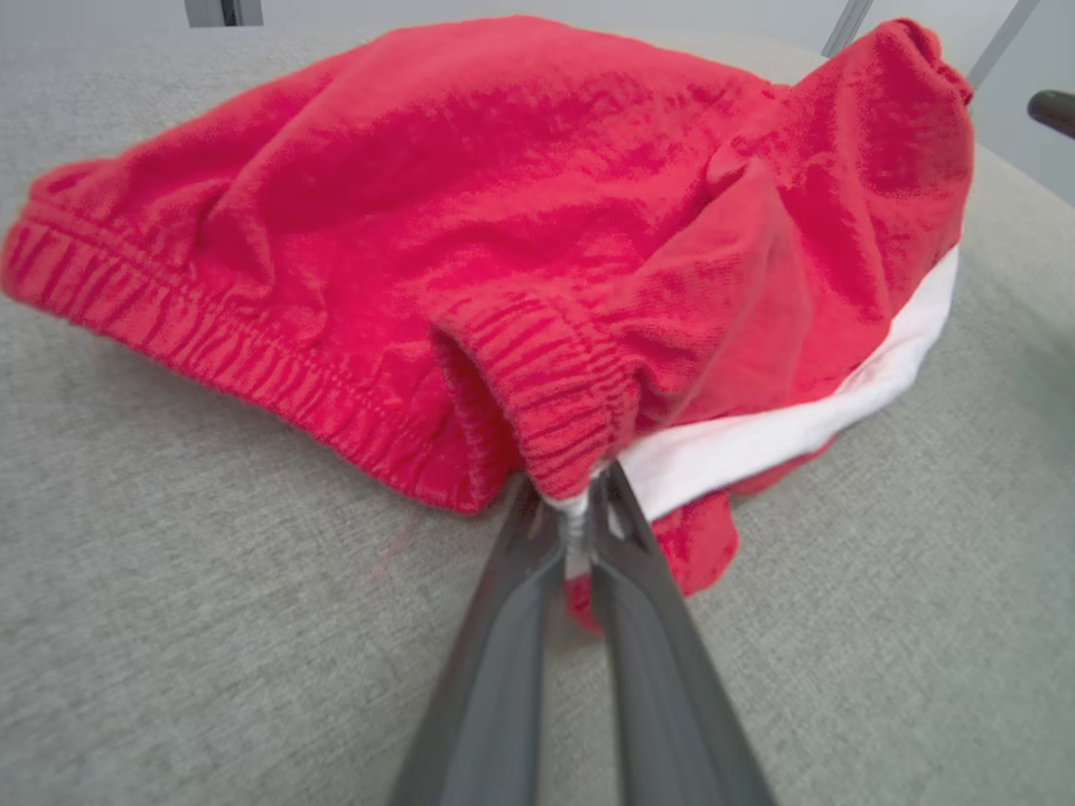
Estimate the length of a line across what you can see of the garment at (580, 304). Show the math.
True size ≈ 27.4 cm
Edges: (20, 300), (946, 308)
Size in the image = √((946 − 20)² + (308 − 300)²) = 926 px
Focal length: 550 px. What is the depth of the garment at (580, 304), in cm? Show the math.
Depth = focal length × true size / size in the image = 550 × 27.4 / 926 = 16.3 cm
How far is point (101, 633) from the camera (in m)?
0.093
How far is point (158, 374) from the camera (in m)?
0.124
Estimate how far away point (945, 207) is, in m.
0.200
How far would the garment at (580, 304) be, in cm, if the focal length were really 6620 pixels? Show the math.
Depth = focal length × true size / size in the image = 6620 × 27.4 / 926 = 195.9 cm
